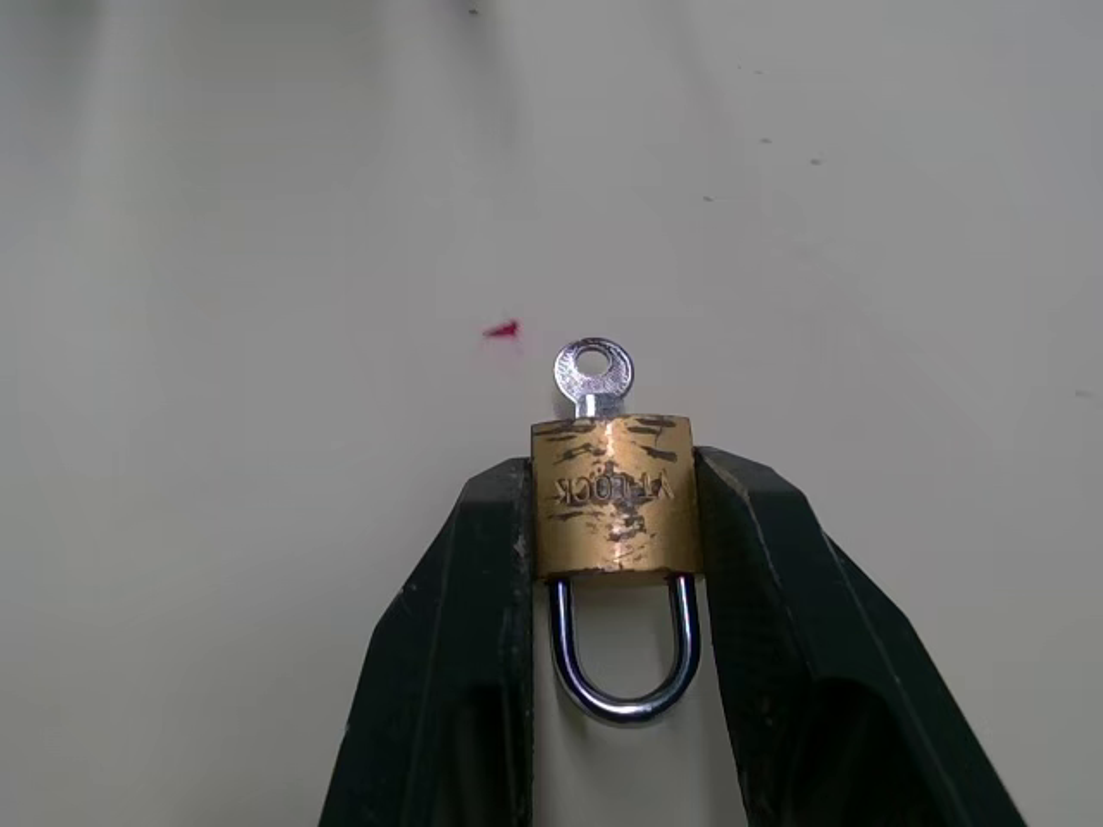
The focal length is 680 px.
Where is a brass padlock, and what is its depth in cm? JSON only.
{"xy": [614, 483], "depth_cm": 9.4}
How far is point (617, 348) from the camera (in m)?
0.12
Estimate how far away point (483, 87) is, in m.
0.15
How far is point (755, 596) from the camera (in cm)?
7.1
